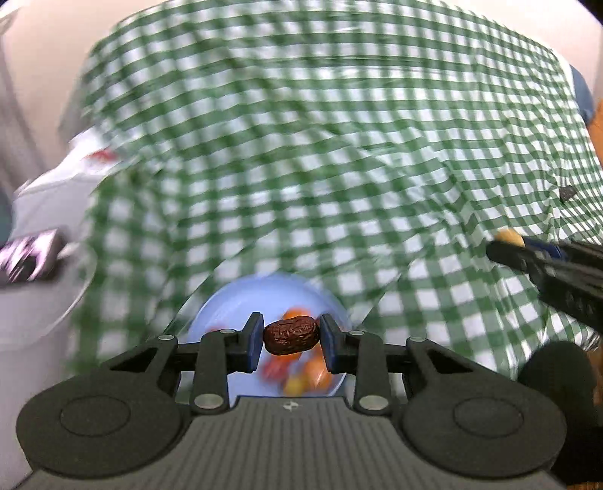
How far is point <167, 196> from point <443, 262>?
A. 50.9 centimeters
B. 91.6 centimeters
A

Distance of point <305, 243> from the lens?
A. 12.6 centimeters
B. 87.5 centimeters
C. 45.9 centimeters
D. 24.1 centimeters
C

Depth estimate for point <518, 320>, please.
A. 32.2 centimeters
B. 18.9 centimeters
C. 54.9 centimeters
A

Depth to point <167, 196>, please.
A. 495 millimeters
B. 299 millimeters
A

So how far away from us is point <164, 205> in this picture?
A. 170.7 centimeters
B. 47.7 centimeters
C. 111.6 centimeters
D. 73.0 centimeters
B

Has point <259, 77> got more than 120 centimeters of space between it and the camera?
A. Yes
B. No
B

